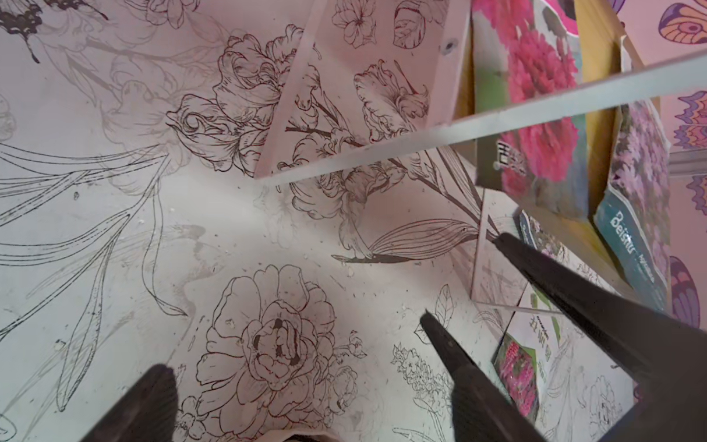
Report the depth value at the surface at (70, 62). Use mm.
Approximately 195 mm.
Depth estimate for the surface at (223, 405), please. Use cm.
25.4 cm from the camera.
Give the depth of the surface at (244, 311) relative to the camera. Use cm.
Roughly 26.5 cm.
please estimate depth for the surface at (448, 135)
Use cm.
15.6 cm or so.
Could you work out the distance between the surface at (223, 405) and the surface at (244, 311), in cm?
Around 5.3 cm.
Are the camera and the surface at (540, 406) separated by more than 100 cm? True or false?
false
